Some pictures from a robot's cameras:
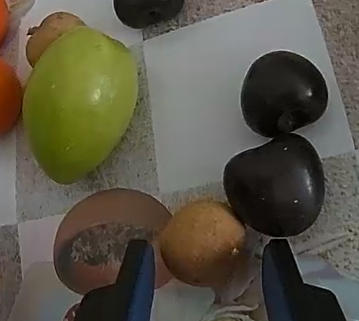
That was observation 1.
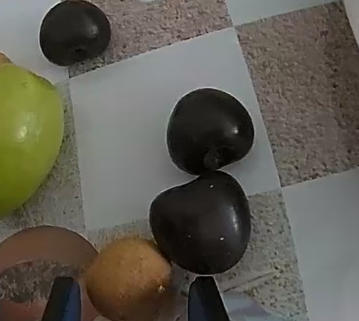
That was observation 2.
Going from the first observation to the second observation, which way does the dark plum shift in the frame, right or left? left
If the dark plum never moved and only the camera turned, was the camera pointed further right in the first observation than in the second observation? no
